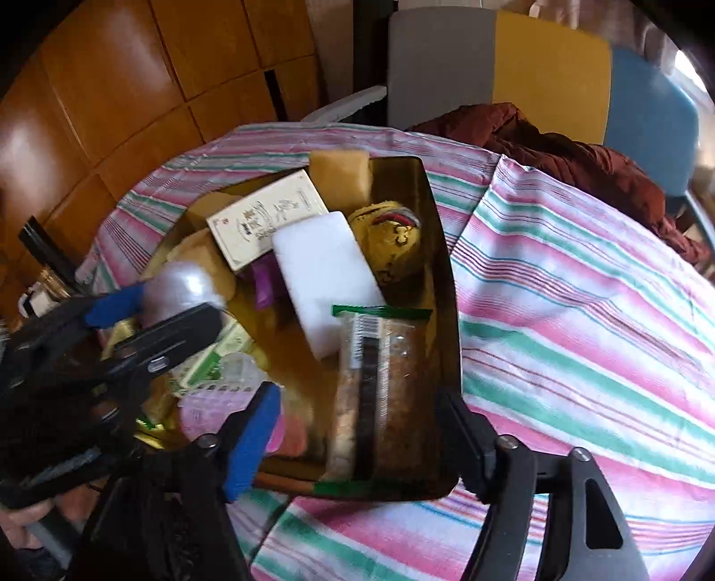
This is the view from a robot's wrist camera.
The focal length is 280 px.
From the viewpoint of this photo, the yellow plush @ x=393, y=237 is 18 cm away.
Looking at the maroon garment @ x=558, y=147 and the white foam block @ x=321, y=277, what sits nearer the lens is the white foam block.
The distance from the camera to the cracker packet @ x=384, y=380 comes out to 14 cm.
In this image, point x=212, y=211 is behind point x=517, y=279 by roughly 4 cm.
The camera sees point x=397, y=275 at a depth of 20 cm.
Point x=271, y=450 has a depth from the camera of 13 cm.
